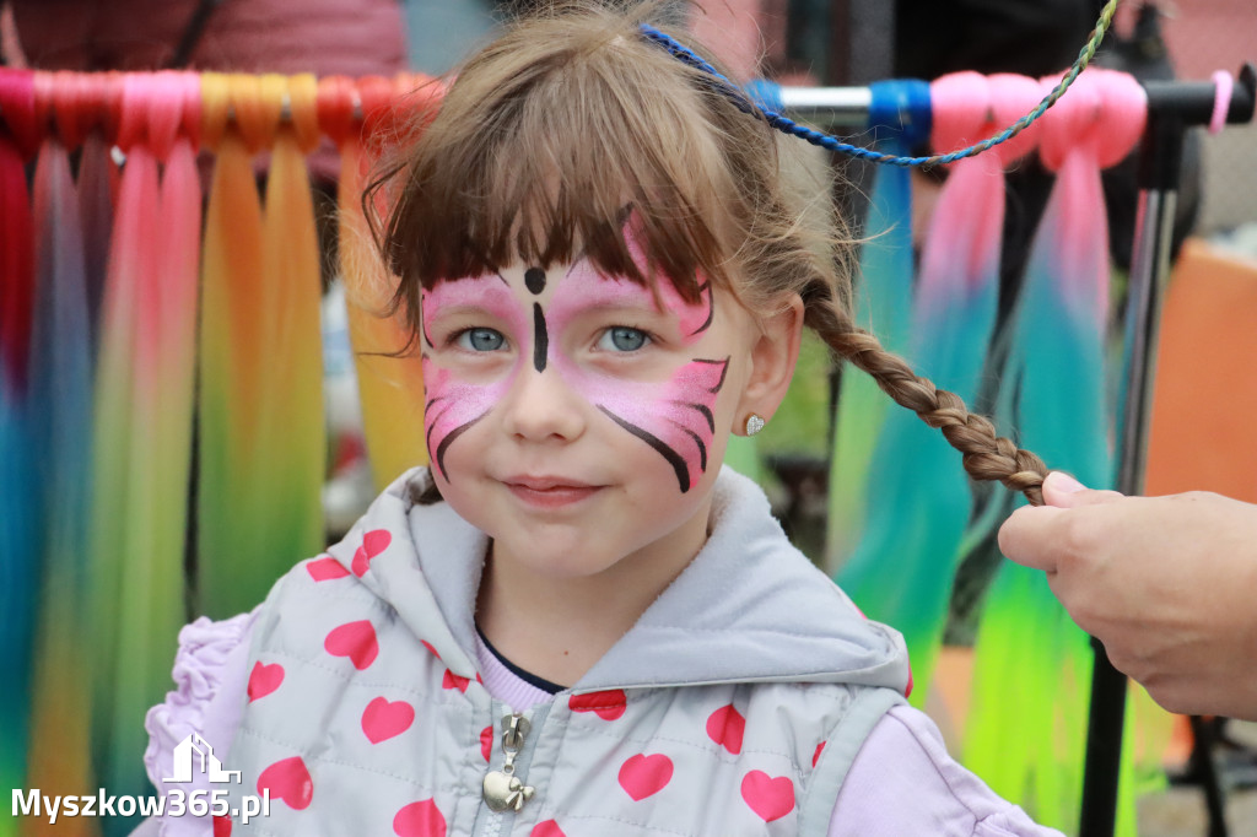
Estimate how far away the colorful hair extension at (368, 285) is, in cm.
109.0
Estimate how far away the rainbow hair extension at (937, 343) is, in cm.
108.6
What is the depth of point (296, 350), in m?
1.093
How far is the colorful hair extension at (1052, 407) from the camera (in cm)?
108.2
